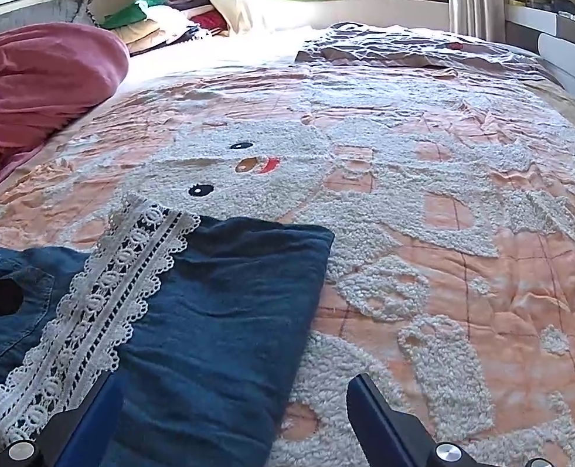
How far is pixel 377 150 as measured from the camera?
39.5cm

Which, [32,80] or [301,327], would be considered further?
[32,80]

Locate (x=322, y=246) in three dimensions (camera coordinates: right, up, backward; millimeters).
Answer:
(23, -8, -234)

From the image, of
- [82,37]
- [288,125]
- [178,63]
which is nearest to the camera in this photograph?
[288,125]

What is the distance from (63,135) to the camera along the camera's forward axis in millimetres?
741

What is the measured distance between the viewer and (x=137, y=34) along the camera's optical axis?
6.062ft

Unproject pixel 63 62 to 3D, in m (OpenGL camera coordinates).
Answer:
(-0.533, 0.458, -0.706)

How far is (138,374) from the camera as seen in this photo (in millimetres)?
164

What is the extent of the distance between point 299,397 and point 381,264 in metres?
0.12

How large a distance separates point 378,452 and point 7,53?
38.92 inches

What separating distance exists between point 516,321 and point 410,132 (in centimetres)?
30.2

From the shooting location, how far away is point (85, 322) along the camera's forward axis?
184 millimetres

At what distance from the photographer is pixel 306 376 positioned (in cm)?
17.9

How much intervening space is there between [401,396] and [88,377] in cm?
16.6

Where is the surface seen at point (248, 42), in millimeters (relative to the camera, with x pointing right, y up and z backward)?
(-137, 839, -1408)

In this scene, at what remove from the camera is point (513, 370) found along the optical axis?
166 mm

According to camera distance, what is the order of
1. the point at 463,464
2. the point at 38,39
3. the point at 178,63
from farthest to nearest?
the point at 178,63, the point at 38,39, the point at 463,464

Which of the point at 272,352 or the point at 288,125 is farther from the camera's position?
the point at 288,125

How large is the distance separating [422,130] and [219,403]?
416 mm

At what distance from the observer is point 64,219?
0.37m

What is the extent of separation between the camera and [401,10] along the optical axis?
7.565ft

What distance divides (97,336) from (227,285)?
8.5 cm

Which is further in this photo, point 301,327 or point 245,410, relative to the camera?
point 301,327
